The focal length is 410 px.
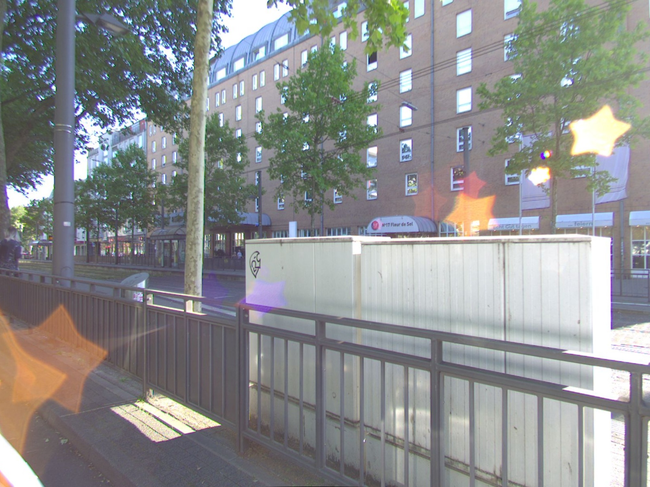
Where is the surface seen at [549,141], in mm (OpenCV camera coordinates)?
(7134, -3173, 13020)

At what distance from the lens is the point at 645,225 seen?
22.6 metres

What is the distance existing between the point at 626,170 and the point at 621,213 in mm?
5260

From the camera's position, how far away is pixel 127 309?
31.3ft

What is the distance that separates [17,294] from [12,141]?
798 inches

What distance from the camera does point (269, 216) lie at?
1740 inches

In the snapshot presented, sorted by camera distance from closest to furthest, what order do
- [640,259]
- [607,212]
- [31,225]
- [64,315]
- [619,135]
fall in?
[64,315] < [619,135] < [607,212] < [640,259] < [31,225]

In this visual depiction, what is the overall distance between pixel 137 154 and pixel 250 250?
41457mm

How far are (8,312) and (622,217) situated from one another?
27.8 m

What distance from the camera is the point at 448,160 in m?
30.3

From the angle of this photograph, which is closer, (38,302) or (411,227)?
(38,302)

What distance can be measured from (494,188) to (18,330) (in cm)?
2759

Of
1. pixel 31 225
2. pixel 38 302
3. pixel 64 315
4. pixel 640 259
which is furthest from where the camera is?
pixel 31 225

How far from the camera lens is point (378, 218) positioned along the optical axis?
31.0 m

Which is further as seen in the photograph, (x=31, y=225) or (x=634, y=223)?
(x=31, y=225)

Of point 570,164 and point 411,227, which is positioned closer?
point 570,164

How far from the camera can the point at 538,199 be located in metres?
22.0

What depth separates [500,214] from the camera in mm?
27713

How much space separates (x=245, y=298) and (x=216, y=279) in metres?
9.73

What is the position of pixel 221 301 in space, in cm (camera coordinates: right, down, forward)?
(-340, 184, 1321)

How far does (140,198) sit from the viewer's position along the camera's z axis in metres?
37.3

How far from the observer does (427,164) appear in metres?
31.5

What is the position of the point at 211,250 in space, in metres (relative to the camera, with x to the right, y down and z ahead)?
(-14.56, 0.83, 51.77)
